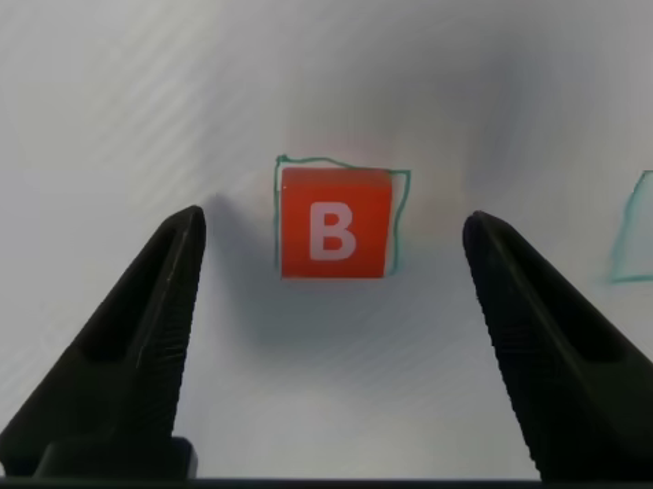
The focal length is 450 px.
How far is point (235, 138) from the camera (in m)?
0.128
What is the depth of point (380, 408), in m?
0.173
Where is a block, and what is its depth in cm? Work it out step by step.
Position in the image: (336, 199)
Endpoints: (281, 222), (389, 222)
Apparent span = 389 - 281 = 108 px
Actual span ≈ 3.0 cm
Depth = focal length · actual span / apparent span = 450 · 3.0 / 108 = 12.5 cm
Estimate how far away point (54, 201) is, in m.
0.136
